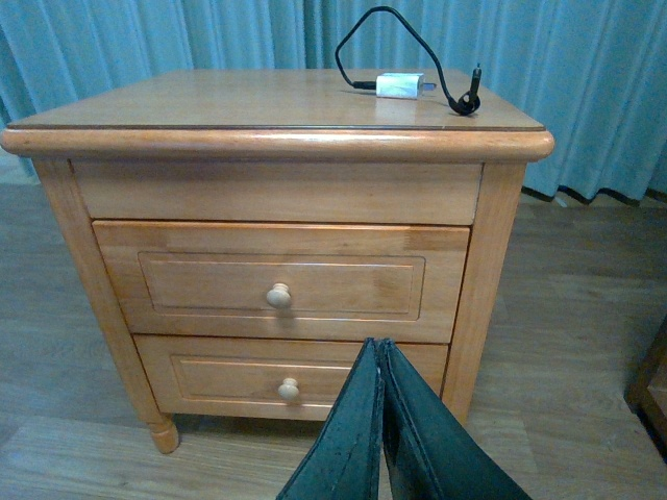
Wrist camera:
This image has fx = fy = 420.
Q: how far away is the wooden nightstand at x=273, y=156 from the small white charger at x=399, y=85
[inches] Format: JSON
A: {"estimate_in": 7.0}
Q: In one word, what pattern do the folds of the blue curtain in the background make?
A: Stripes
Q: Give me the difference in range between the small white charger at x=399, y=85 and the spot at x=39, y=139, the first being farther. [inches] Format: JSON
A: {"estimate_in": 3.3}
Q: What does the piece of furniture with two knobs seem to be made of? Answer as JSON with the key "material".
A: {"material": "wood"}
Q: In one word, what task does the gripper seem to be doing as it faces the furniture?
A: Reaching
